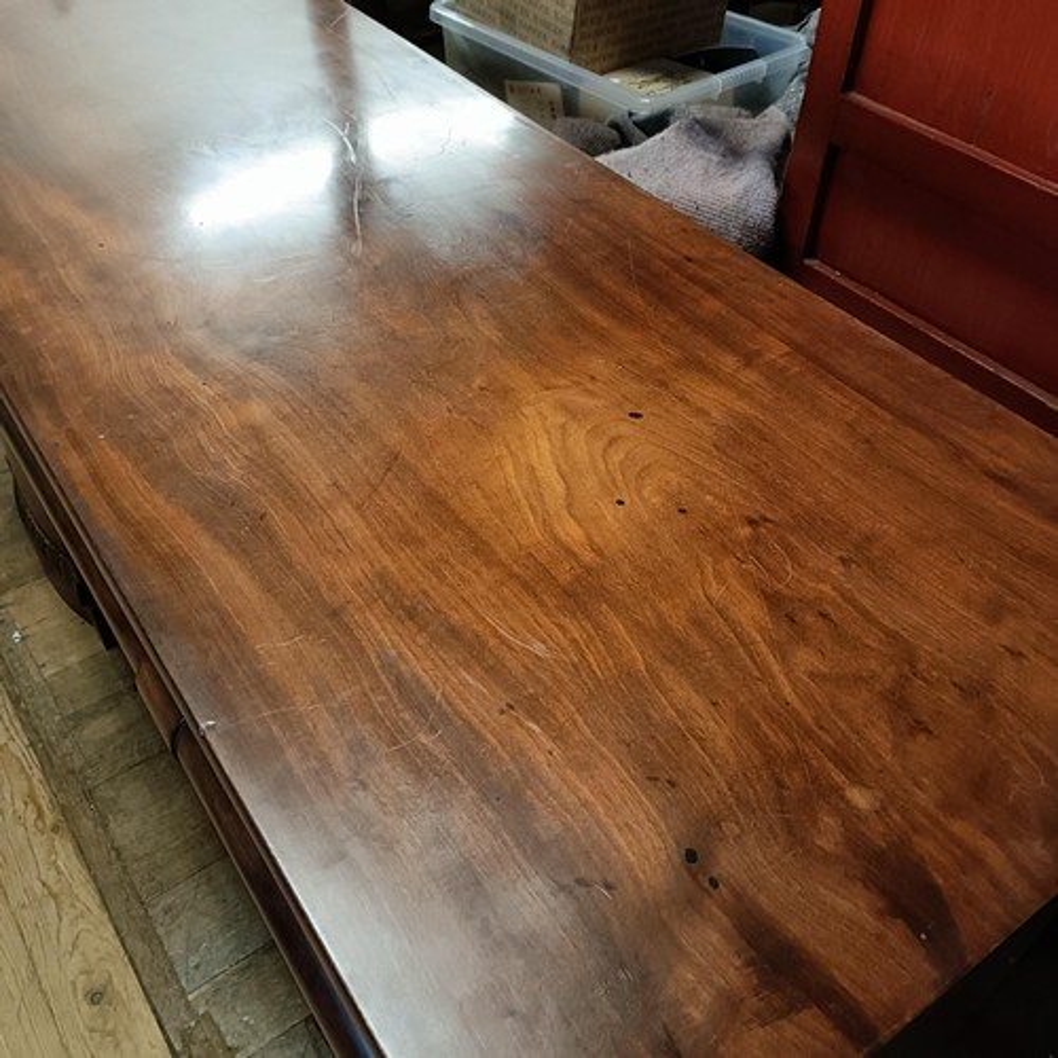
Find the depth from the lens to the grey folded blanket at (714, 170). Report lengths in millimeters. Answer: 2495 millimeters, roughly.
